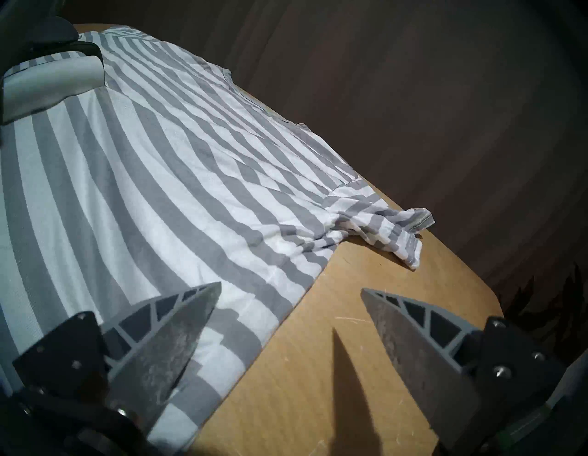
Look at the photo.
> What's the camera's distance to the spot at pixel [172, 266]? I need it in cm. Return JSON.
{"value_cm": 11.2}
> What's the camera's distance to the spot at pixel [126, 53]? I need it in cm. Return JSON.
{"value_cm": 29.9}
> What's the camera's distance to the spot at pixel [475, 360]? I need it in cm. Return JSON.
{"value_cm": 5.2}
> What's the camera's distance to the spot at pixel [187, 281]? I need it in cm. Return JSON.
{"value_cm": 11.0}
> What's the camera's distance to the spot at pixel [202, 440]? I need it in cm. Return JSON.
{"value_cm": 7.1}
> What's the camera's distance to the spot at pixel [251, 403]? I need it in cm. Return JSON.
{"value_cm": 9.0}
